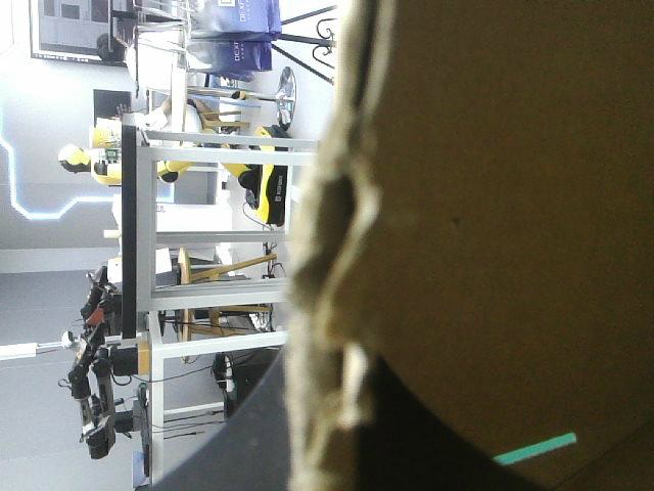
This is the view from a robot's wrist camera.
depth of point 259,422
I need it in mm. 75
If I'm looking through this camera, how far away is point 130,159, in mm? 2755
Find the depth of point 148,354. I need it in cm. 316.8
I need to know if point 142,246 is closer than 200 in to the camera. yes
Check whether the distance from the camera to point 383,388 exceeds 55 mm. yes
